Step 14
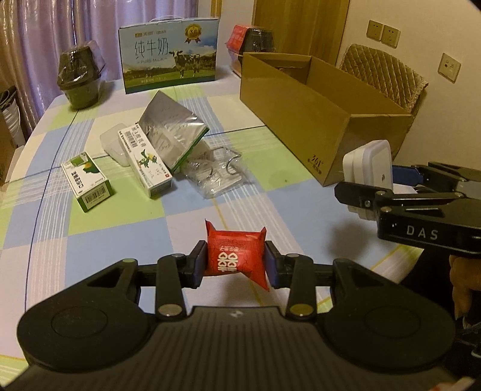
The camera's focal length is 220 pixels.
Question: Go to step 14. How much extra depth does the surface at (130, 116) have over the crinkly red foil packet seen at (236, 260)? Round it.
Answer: 13 inches

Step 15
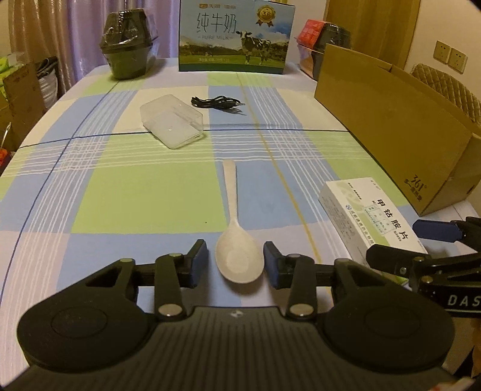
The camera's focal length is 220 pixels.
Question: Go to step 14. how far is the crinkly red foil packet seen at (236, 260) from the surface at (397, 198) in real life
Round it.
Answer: 4 inches

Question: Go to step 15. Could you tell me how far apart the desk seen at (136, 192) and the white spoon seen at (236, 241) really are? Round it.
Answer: 4 inches

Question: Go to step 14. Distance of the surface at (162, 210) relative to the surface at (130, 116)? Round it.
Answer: 12 inches

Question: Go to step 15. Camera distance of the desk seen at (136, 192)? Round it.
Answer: 8 inches

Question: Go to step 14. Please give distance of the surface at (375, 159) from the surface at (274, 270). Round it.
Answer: 5 inches

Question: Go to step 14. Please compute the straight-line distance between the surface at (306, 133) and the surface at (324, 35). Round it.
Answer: 32 inches

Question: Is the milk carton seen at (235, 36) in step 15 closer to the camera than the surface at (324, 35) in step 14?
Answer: yes

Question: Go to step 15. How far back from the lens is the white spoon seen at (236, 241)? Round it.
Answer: 6 inches

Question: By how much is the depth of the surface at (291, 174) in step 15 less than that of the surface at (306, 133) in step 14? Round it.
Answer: 4 inches

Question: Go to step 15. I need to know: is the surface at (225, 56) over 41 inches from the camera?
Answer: no

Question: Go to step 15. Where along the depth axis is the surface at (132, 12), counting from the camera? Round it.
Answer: 13 inches

